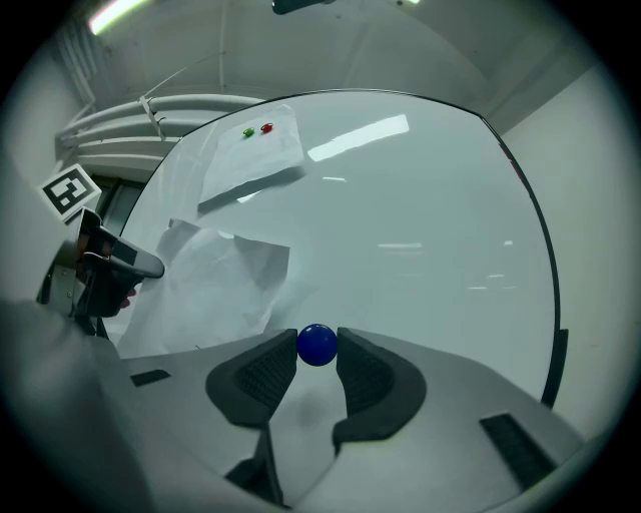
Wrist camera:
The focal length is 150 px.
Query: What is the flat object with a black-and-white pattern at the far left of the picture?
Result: It is a square marker printed with a black-and-white pattern.
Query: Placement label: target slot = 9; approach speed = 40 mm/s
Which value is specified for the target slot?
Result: Slot 9
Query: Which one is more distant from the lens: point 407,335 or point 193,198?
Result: point 193,198
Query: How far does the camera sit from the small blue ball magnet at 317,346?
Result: 0.098 meters
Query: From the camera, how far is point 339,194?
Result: 0.179 meters
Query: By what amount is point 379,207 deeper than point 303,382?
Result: 0.049 meters
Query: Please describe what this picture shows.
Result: A wide-angle view shows a gripper holding a dark blue ball in front of a glossy white surface with sheets of paper on it, two of which are visible, the farther one bearing a small green object and a small red object.
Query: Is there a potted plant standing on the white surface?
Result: No, there is not.
